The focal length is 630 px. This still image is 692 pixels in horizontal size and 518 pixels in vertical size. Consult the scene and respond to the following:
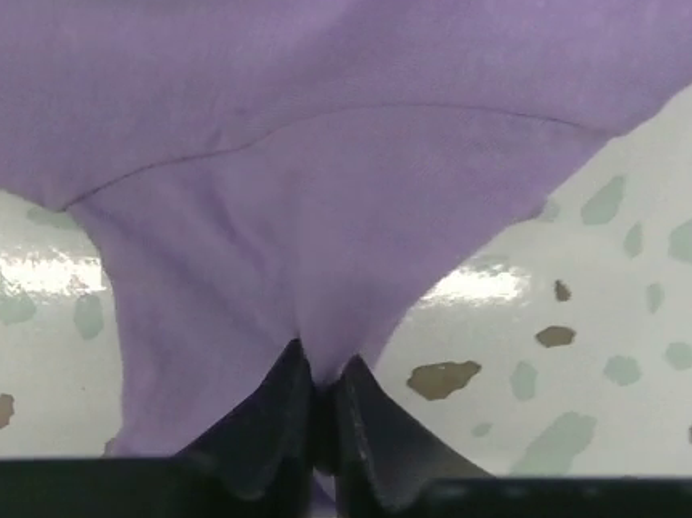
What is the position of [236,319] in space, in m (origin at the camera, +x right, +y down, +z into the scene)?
(-0.026, 0.015, 0.151)

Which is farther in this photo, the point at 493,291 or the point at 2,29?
the point at 493,291

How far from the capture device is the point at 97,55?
135 mm

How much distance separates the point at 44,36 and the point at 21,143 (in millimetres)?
24

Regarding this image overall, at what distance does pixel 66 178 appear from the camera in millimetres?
141

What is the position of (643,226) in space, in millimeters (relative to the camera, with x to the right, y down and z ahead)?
(75, -8, 161)

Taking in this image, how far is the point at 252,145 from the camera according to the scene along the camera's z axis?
0.475 ft

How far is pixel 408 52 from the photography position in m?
0.140

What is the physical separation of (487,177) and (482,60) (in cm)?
2.6

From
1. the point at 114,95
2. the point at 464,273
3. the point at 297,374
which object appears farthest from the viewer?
the point at 464,273

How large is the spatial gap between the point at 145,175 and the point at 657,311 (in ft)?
0.440

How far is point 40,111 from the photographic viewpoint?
0.448 ft

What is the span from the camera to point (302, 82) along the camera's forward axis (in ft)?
0.461

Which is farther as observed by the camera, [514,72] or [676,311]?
[676,311]

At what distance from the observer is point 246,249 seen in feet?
0.485

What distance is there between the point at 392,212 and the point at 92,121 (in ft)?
0.231

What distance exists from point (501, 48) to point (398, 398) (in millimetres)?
89

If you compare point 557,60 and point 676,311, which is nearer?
point 557,60

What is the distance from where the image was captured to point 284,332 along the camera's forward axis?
151 mm

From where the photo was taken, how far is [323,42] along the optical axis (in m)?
0.138

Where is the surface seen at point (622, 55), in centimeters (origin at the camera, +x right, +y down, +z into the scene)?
(6.2, -4.6, 14.4)

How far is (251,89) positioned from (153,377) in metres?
0.073

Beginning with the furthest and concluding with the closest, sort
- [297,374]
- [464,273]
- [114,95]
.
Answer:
[464,273] > [114,95] > [297,374]
